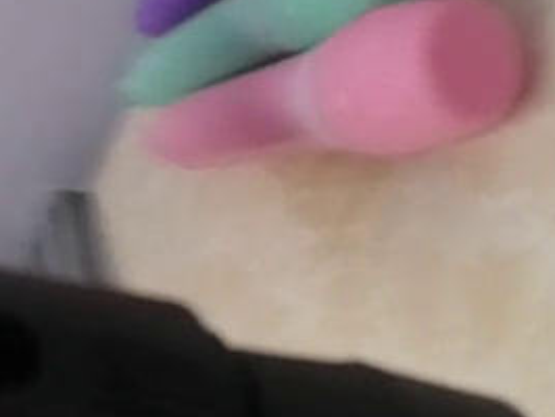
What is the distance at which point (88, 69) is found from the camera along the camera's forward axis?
618 mm

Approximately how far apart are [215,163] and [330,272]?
3.12 inches

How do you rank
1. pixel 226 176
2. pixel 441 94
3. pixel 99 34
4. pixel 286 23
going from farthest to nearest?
pixel 99 34
pixel 226 176
pixel 286 23
pixel 441 94

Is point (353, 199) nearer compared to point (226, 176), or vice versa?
point (353, 199)

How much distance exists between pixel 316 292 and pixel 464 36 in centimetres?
12.0

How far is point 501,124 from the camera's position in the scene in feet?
0.989

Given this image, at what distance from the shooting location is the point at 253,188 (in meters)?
0.428

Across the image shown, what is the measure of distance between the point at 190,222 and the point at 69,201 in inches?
7.58

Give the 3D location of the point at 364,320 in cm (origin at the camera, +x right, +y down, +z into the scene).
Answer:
(2.7, 3.5, 33.8)

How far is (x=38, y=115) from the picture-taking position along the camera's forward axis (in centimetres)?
62.9

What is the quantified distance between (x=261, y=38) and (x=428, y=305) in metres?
0.119

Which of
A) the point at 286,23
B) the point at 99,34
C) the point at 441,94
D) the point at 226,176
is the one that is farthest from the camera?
the point at 99,34

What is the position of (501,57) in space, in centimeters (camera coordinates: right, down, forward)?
(6.1, -4.1, 28.5)

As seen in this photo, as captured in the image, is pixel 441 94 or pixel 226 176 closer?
pixel 441 94

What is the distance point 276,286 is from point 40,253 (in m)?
0.304

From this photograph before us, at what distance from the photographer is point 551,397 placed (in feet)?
0.850

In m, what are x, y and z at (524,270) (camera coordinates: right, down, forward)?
(0.065, 0.017, 0.279)

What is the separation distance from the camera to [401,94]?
283 millimetres

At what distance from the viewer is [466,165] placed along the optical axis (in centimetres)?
31.2

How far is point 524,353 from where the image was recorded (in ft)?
0.889

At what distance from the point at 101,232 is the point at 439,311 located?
1.003 ft

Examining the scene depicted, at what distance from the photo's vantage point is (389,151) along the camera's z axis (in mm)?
306

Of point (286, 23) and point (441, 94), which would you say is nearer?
point (441, 94)
